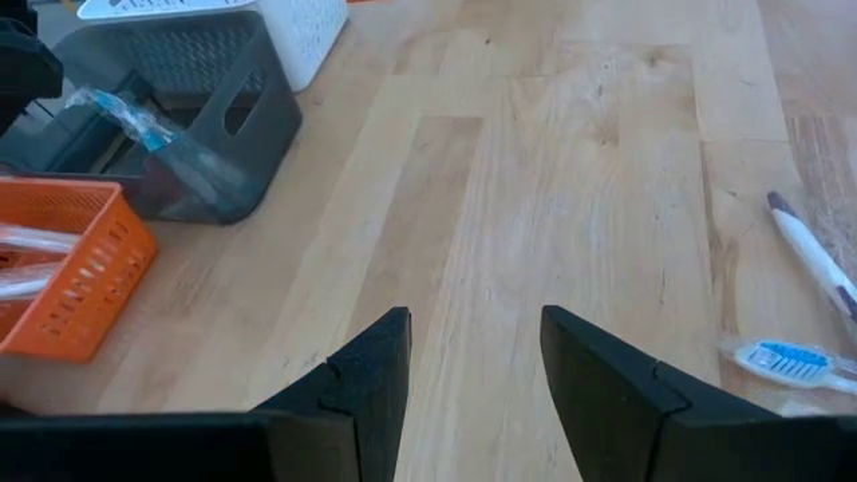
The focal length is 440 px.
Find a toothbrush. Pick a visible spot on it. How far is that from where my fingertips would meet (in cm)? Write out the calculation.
Where the fingertips would meet: at (472, 321), depth ≈ 11.0 cm
Toothbrush: at (790, 363), depth ≈ 18.2 cm
Ahead = object depth - fingertip depth = 18.2 - 11.0 = 7.2 cm
Right of the fingertips ≈ 14.2 cm
Down from the fingertips ≈ 3.1 cm
Total distance = √(ahead² + right² + down²) = √(7.2² + 14.2² + 3.1²) = 16.2 cm
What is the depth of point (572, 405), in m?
0.087
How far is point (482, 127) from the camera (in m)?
0.314
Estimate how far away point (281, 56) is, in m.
0.345
